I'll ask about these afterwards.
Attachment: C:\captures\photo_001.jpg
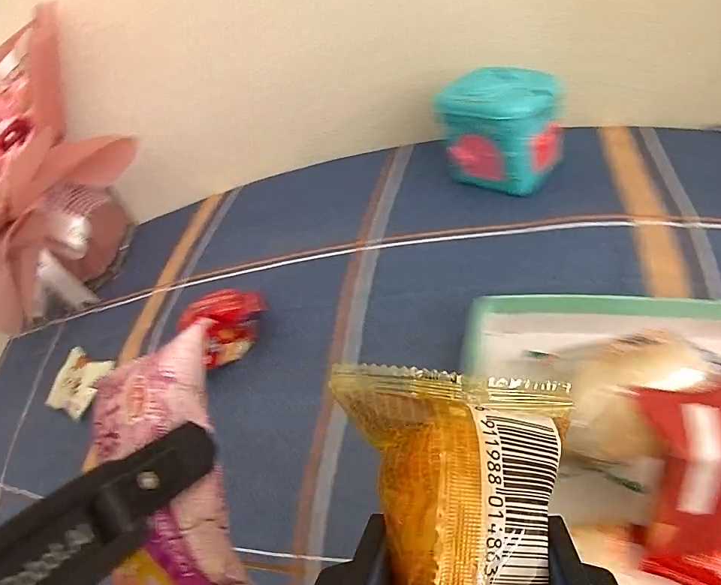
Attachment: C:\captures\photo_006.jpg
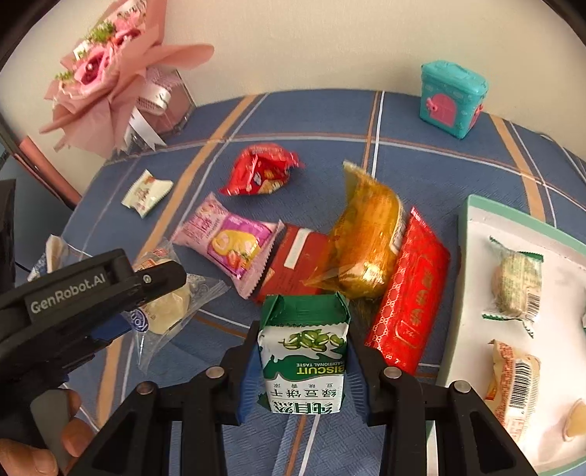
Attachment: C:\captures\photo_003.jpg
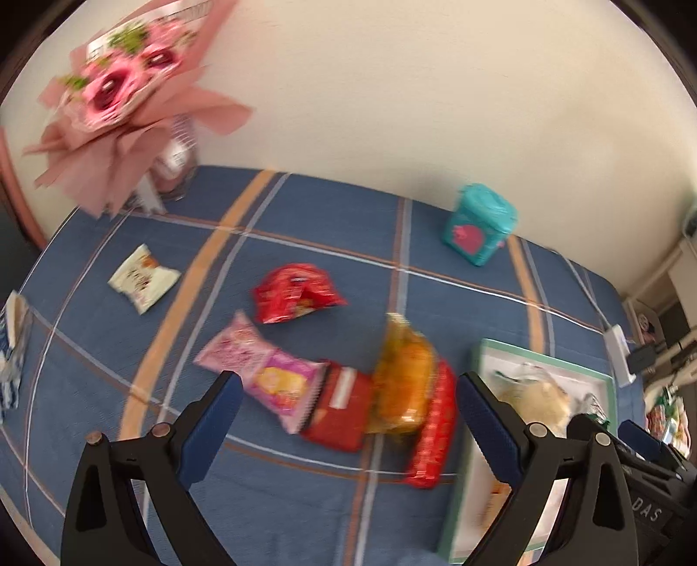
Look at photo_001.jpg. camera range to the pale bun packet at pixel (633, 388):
13.8 cm
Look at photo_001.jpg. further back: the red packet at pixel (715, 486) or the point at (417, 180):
The point at (417, 180)
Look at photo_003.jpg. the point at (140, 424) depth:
17.6 cm
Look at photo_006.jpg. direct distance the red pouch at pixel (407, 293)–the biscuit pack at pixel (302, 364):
8.0 cm
